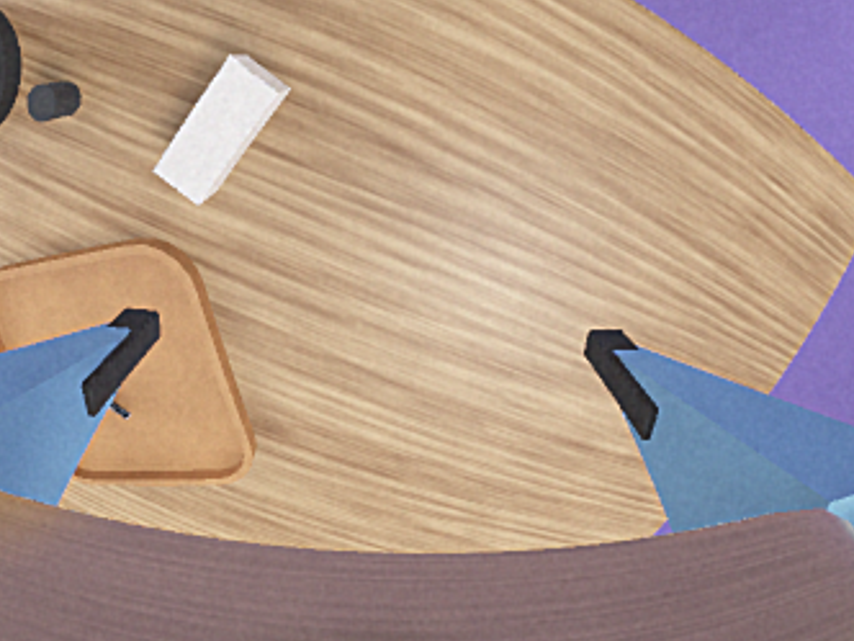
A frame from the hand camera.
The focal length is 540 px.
Should the end effector go left or right so it's aligned with the box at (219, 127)?
Options: left | right
Answer: left
Relative to the gripper, how far over to the left or right is the tray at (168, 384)?
Options: right by 14.2cm | left by 14.2cm
Answer: left by 14.2cm
Determine the lateral and vertical displacement of the end effector required to align it with the cap in the tool frame.
Options: left by 17.8cm and up by 5.7cm | right by 17.8cm and up by 5.7cm | left by 17.8cm and down by 5.7cm | right by 17.8cm and down by 5.7cm
Answer: left by 17.8cm and up by 5.7cm
Where is the spot at (155, 199) left-right relative to the gripper fingers, and how far?
Options: right by 13.1cm | left by 13.1cm
Answer: left by 13.1cm
How far is the cap from where the picture was taken?
Options: 13.1cm | 25.1cm
Answer: 25.1cm
